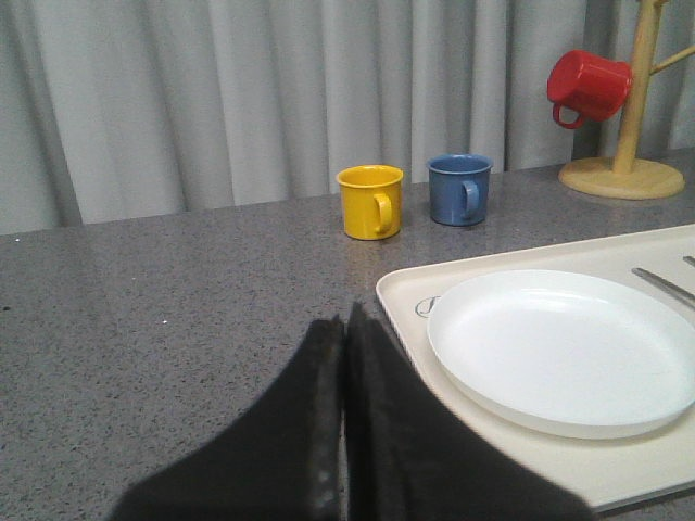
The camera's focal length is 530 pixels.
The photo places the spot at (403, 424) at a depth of 76 millimetres.
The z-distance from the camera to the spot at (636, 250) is 552 millimetres.
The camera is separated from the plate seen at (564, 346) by 408 millimetres.
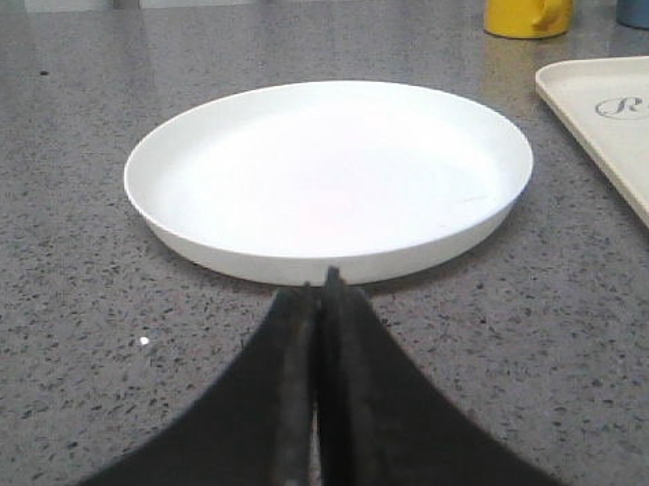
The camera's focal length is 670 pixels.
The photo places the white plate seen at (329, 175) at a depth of 336 millimetres.
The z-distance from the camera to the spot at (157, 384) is 217 millimetres.
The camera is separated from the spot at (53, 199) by 332 millimetres.
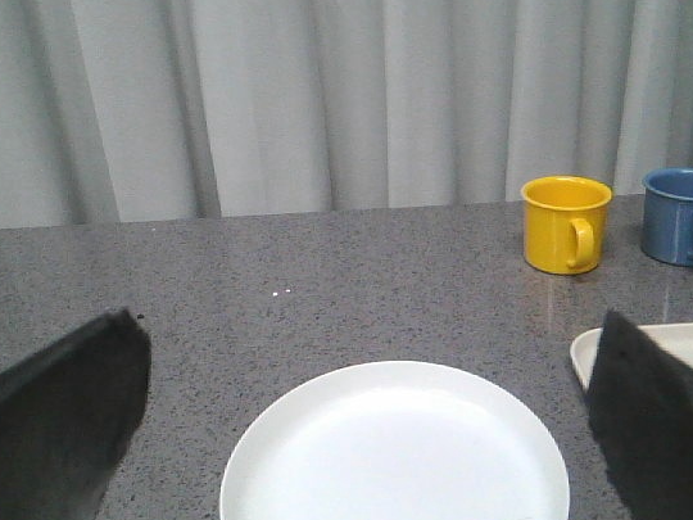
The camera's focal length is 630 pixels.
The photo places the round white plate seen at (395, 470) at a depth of 385 millimetres.
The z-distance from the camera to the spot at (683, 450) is 77 millimetres.
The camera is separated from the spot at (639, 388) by 86 millimetres.
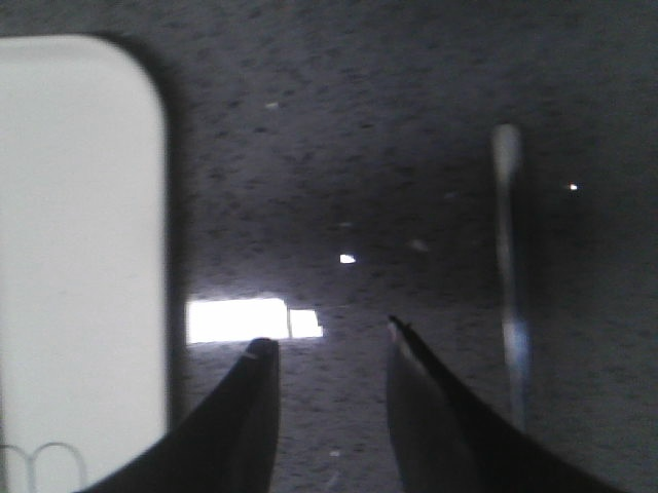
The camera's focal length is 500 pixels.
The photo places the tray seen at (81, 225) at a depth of 201 millimetres.
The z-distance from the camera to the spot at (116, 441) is 211 millimetres.
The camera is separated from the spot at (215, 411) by 82 millimetres.
